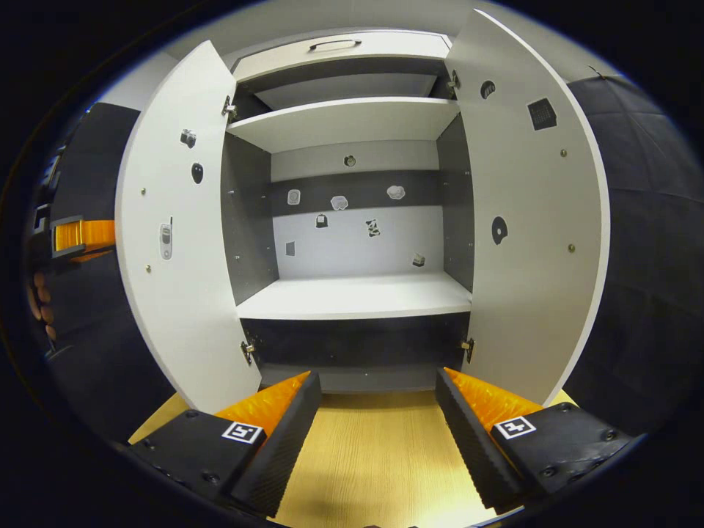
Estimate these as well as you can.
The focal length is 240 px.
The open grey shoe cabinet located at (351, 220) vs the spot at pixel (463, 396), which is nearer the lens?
It's the spot at pixel (463, 396).

